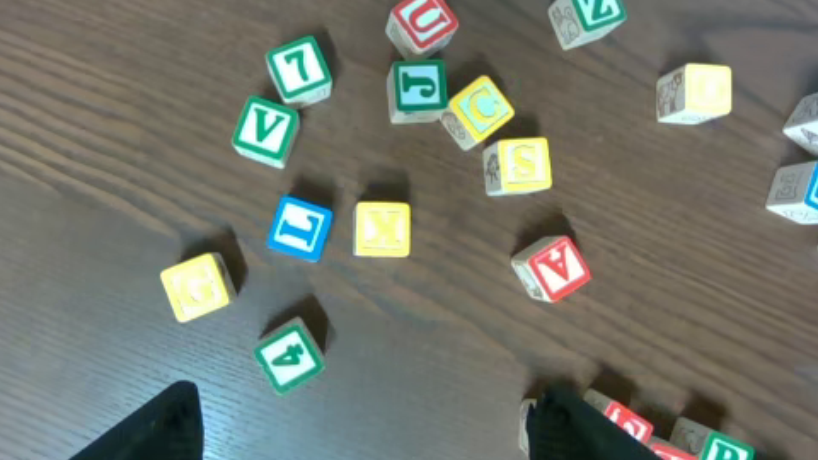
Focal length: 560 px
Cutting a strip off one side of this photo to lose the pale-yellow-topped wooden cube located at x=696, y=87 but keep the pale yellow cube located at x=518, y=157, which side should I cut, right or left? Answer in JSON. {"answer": "right"}
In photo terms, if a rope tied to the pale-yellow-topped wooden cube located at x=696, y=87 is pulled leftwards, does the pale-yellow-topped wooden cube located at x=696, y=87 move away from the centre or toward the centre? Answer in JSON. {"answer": "toward the centre"}
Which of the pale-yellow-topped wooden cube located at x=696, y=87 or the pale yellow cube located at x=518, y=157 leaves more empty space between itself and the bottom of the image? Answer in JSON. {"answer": "the pale-yellow-topped wooden cube"}
